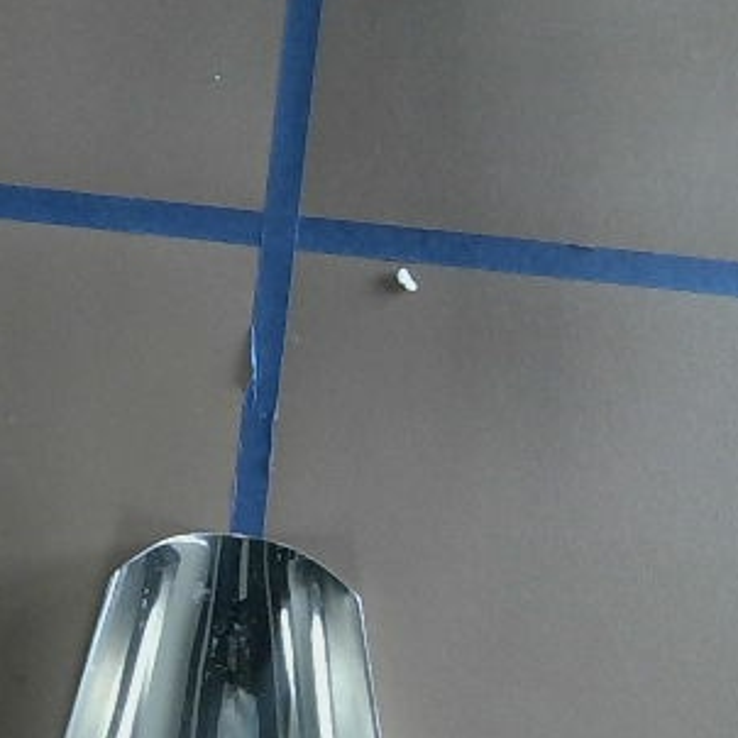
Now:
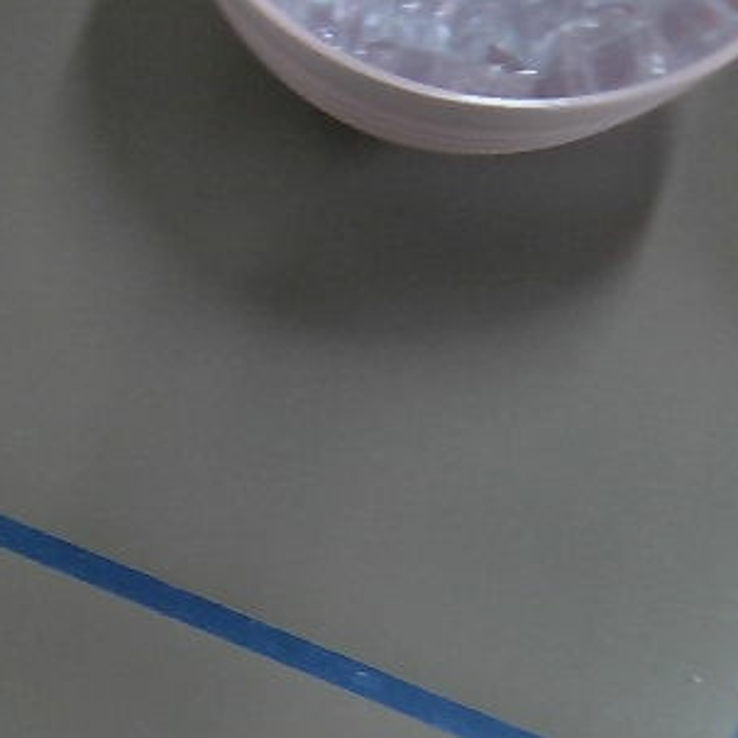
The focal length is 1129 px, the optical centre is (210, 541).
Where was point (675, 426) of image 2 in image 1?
out of view
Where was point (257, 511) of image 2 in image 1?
out of view
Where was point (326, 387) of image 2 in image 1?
out of view
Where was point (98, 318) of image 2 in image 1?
out of view
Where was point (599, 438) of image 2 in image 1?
out of view
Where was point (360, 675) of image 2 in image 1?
out of view
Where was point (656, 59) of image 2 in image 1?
out of view
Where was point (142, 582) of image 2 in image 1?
out of view
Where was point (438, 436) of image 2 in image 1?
out of view
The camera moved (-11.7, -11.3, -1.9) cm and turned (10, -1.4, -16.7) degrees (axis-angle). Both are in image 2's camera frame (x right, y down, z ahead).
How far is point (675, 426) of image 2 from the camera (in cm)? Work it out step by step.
Same point in image 1: out of view, so can't triangulate
Estimated depth ≈ 37.5 cm
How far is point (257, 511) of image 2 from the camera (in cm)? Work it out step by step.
Same point in image 1: out of view, so can't triangulate
Estimated depth ≈ 37.0 cm
